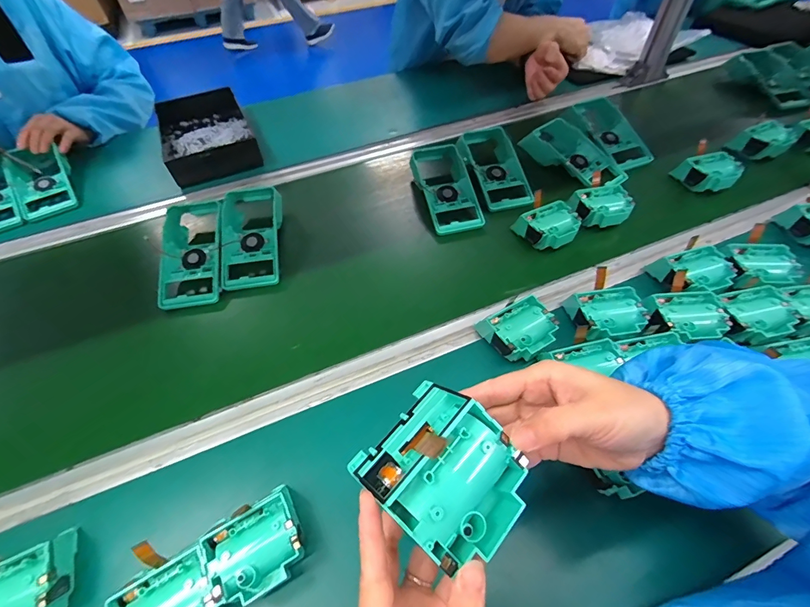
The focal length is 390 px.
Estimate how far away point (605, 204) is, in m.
0.585
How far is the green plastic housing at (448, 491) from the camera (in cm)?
22.1
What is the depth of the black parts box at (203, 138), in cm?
78.4
